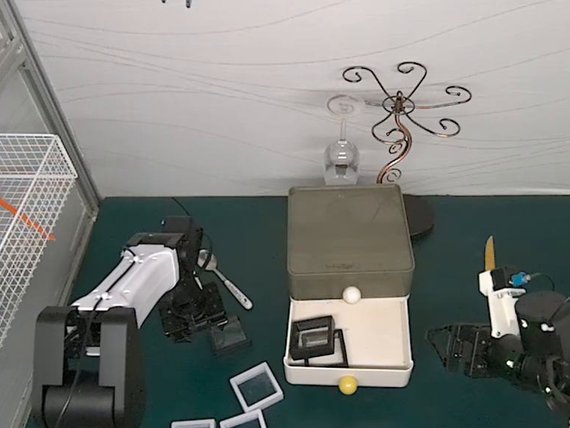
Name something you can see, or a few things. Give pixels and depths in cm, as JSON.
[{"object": "ornate metal cup stand", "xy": [400, 107], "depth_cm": 94.6}, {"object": "clear wine glass", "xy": [341, 163], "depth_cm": 98.9}]
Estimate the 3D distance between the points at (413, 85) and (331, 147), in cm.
18.6
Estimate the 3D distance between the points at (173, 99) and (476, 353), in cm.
75.4
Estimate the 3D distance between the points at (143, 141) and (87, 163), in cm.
14.1
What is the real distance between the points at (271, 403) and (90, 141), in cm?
67.6
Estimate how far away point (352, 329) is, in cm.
92.4
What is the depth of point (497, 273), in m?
0.712
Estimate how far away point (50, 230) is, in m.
0.753
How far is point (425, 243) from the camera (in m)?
1.169
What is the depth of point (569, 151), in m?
1.171
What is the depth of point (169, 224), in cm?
82.5
